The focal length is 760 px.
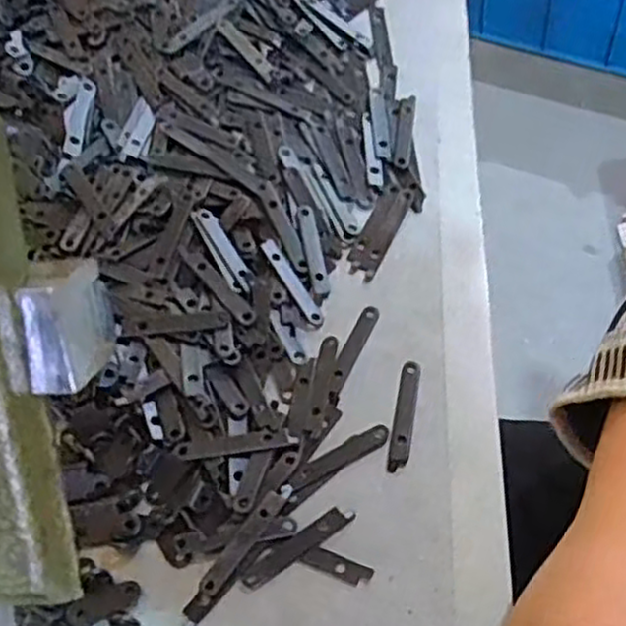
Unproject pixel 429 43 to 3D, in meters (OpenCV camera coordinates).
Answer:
(0.071, -0.154, 0.465)

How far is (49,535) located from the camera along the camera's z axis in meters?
0.156

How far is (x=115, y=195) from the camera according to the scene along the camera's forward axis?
41.3cm

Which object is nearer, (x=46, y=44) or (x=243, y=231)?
(x=243, y=231)

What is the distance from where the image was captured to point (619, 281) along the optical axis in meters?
1.291

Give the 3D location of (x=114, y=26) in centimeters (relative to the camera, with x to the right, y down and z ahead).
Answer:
(-11.0, -16.0, 48.1)

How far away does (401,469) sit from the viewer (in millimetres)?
328

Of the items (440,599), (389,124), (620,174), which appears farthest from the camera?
(620,174)

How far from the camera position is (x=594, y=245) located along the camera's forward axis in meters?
1.334

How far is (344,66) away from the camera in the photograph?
1.509ft

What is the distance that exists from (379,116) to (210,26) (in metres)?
0.115

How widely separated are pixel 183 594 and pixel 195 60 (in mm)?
296

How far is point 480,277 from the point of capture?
377 millimetres

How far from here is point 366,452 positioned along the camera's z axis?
334 mm

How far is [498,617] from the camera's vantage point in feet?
0.949

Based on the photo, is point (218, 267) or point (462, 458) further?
point (218, 267)

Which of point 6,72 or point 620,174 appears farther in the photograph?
point 620,174

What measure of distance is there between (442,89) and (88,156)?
0.196 m

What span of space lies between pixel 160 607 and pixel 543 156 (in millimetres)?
1465

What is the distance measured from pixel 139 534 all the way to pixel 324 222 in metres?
0.177

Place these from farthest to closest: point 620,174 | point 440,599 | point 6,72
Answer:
point 620,174, point 6,72, point 440,599

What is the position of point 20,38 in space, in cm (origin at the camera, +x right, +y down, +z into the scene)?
(-16.4, -15.3, 48.7)

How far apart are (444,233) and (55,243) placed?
0.193 meters
